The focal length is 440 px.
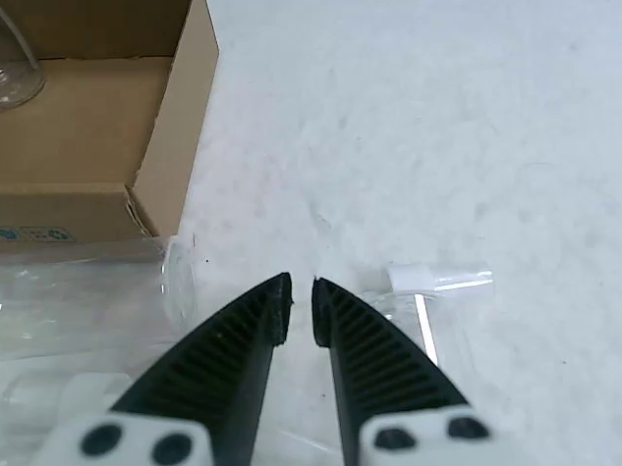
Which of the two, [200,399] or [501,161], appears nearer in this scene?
[200,399]

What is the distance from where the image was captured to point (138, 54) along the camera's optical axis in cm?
29.5

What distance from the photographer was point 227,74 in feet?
0.986

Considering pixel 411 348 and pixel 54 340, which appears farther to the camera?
pixel 54 340

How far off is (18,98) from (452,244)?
0.285m

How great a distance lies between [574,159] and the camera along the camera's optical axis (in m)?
0.250

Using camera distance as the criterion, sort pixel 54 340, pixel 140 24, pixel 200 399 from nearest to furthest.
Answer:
pixel 200 399
pixel 54 340
pixel 140 24

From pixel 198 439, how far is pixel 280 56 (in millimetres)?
287

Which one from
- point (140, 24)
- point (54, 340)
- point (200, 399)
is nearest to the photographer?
point (200, 399)

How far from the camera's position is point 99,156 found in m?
0.259

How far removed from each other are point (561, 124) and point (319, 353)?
20.3 cm

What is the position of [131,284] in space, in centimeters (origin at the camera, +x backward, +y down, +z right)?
(-21.1, 2.4, -8.5)

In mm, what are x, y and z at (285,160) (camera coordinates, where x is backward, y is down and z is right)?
(-253, -42, -15)

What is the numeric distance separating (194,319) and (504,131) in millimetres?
205

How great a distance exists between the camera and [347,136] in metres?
0.264

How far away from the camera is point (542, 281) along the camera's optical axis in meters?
0.208

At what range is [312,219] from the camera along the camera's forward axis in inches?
9.04

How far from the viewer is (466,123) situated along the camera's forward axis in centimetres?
26.7

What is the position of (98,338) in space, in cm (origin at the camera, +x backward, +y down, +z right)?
(-19.7, 4.7, -9.3)

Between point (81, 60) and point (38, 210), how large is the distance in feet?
0.542

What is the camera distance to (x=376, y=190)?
9.44 inches

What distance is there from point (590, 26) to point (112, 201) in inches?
13.77
